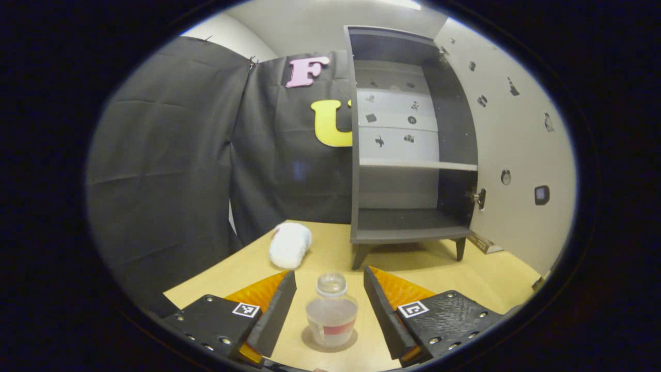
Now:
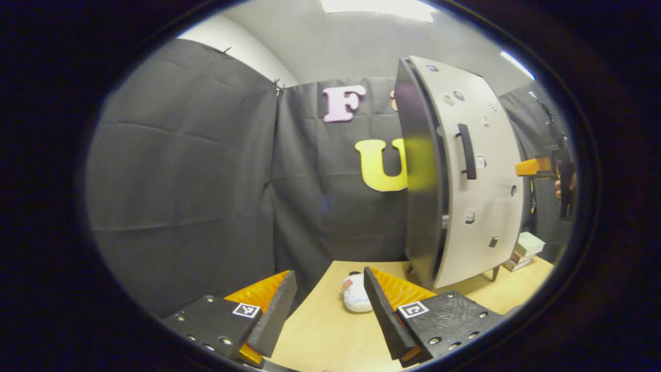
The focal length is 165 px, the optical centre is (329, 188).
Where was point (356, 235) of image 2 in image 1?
[309, 192]
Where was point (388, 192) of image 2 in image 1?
[340, 148]
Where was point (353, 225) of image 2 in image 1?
[306, 180]
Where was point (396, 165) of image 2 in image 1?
[349, 122]
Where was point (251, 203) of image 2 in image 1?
[211, 163]
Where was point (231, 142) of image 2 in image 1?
[198, 106]
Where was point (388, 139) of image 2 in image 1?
[344, 100]
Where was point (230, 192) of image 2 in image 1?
[192, 151]
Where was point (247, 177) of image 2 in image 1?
[209, 138]
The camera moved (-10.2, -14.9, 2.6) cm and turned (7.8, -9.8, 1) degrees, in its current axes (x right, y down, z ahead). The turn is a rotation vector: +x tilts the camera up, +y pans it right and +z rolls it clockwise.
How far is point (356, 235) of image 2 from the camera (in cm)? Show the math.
Match in image 1: (309, 192)
Lens distortion: too large to triangulate
Depth ≈ 85.7 cm
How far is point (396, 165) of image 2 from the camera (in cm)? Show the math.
Match in image 1: (349, 122)
Lens distortion: too large to triangulate
Depth ≈ 81.3 cm
